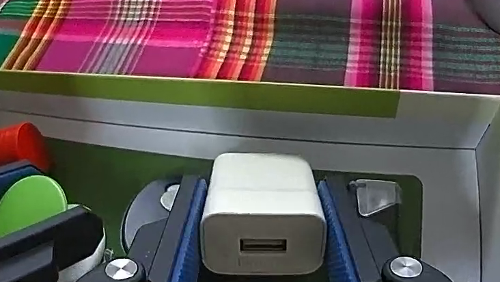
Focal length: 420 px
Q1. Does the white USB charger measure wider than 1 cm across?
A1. Yes

